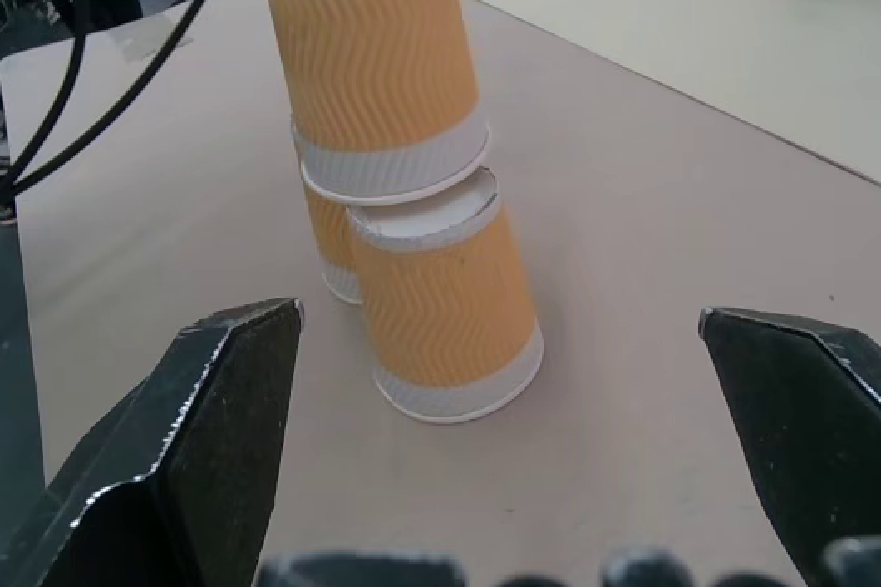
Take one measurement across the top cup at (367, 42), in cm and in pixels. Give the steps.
Actual size ≈ 5.5 cm
Endpoints: (282, 61), (462, 22)
Size in the image = sqrt((462 - 282)^2 + (61 - 22)^2) = 184 px
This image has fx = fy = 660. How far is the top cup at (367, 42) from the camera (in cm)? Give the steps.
Depth = focal length * actual size / size in the image = 660 * 5.5 / 184 = 19.7 cm
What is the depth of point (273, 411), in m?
0.09
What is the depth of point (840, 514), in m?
0.07
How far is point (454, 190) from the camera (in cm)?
21.0
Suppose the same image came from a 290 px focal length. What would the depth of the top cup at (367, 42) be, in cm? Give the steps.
Depth = focal length * actual size / size in the image = 290 * 5.5 / 184 = 8.7 cm
